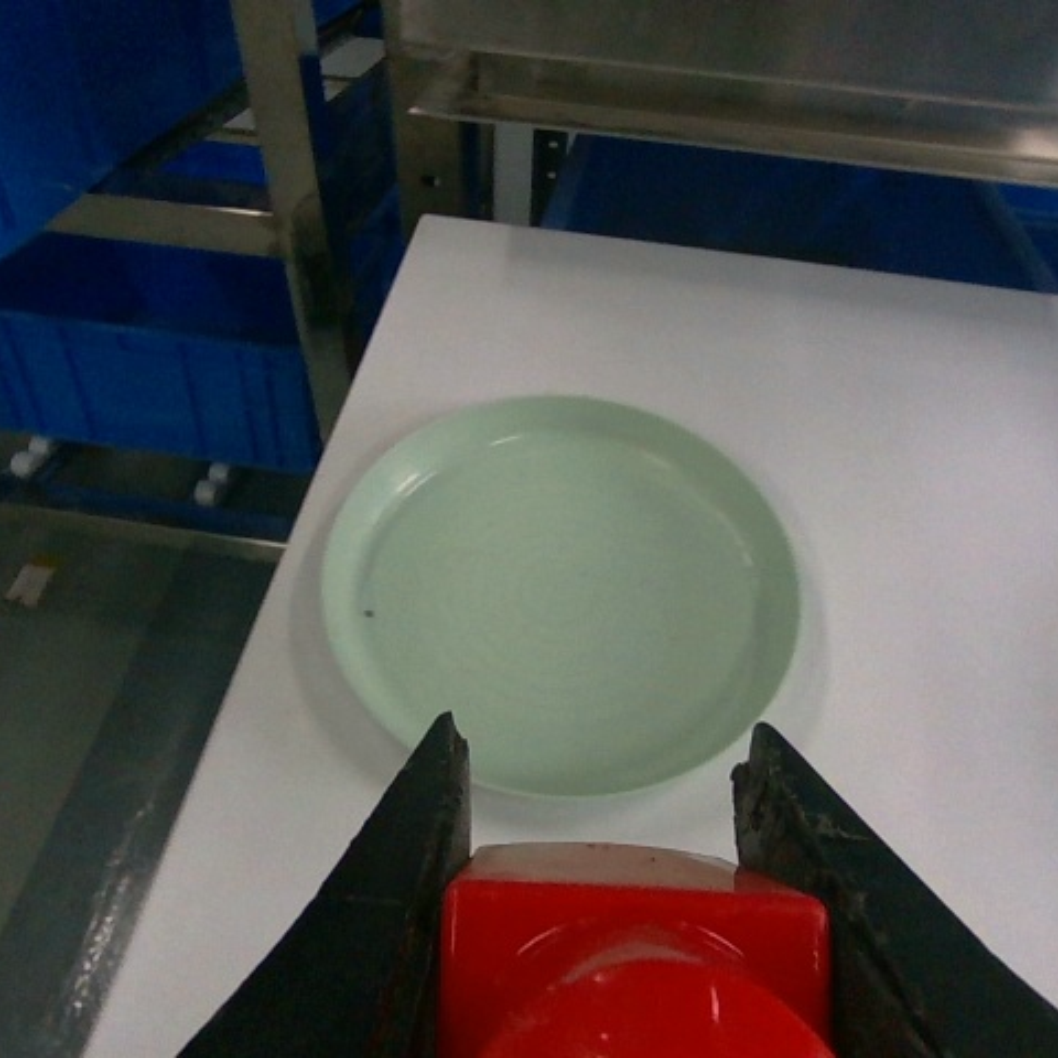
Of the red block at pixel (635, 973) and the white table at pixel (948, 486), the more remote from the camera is the white table.
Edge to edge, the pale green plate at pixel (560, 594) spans 17.8 centimetres.
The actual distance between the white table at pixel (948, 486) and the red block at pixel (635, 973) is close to 37.7 centimetres.
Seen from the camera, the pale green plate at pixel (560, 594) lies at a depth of 34.6 centimetres.
